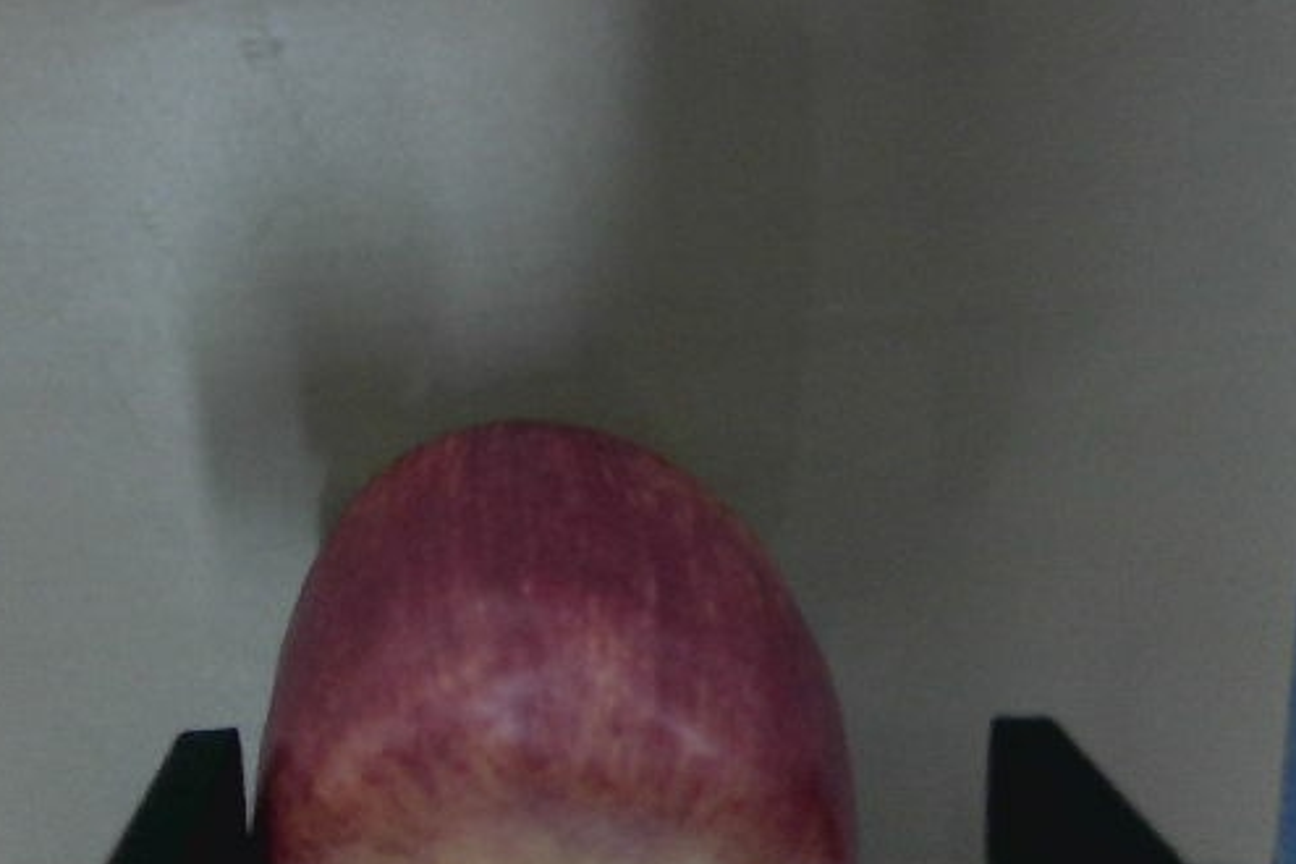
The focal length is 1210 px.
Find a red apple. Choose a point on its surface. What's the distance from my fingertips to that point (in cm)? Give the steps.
Where the fingertips would meet: at (609, 749), depth ≈ 16.0 cm
Red apple: at (551, 689), depth ≈ 13.2 cm
Forward = object depth − fingertip depth = 13.2 − 16.0 = -2.8 cm
Right of the fingertips ≈ -0.8 cm
Down from the fingertips ≈ -1.7 cm
Distance = √(forward² + right² + down²) = √((-2.8)² + (-0.8)² + (-1.7)²) = 3.4 cm
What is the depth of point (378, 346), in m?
0.179
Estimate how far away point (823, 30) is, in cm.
16.9
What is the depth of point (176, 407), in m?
0.180
